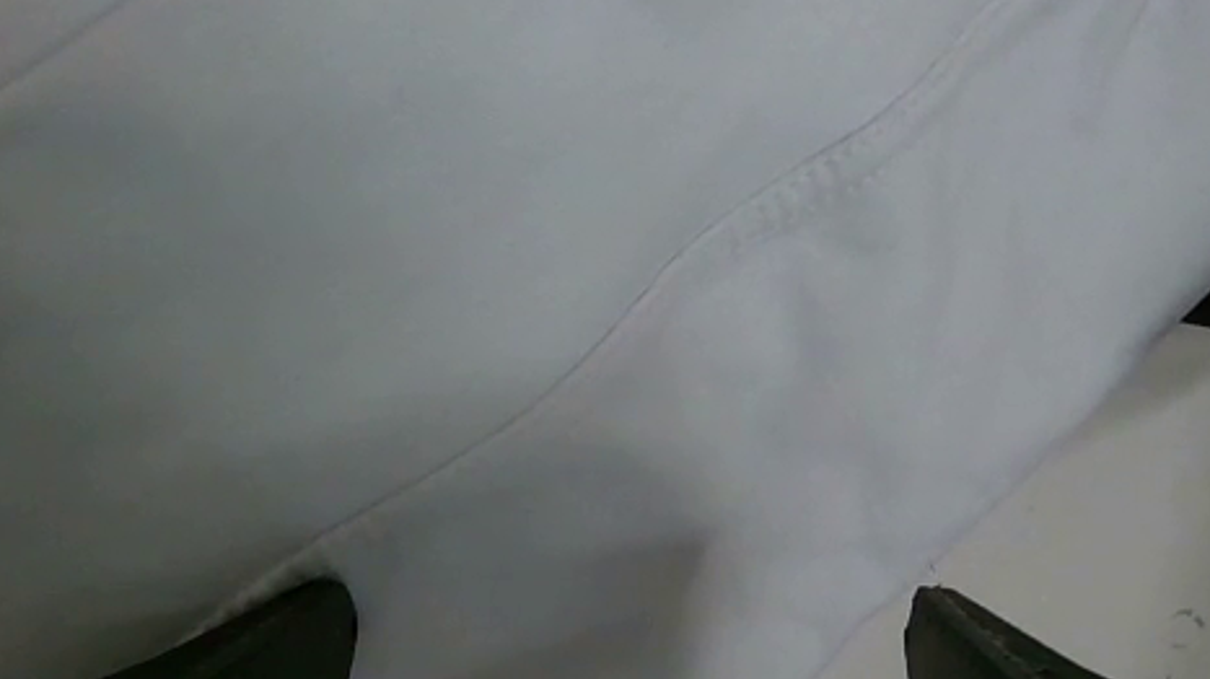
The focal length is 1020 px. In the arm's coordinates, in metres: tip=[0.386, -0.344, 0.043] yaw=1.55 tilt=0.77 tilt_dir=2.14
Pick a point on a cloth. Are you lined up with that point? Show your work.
Cloth: pixel (498, 250)
Going straight down, the gripper lands at: (531, 537)
Offset right in the picture ≈ -0.001 m
Offset up in the picture ≈ 0.047 m
Picture right, in the arm's axes = (cos(yaw), sin(yaw)) = (cos(1.55), sin(1.55)) = (0.021, 1.000)
Picture up, in the arm's axes = (-sin(yaw), cos(yaw)) = (-1.000, 0.021)
Move = offset right × picture right + offset up × picture up = -0.001 × (0.021, 1.000) + 0.047 × (-1.000, 0.021) = (-0.047, 0.000) m
Target = tip + move = (0.386, -0.344) + (-0.047, 0.000) = (0.339, -0.344) m
Length of the move = √((-0.047)² + 0.000²) = 0.047 m
Lined up (within 0.02 m)? 0.047 ≥ 0.02, so no
